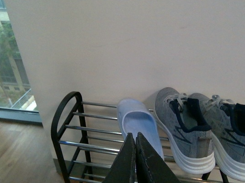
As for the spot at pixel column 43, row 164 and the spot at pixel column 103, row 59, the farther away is the spot at pixel column 43, row 164.
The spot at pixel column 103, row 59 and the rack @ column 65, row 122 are 20.0 cm apart.
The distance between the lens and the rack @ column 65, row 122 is 48.4 cm.
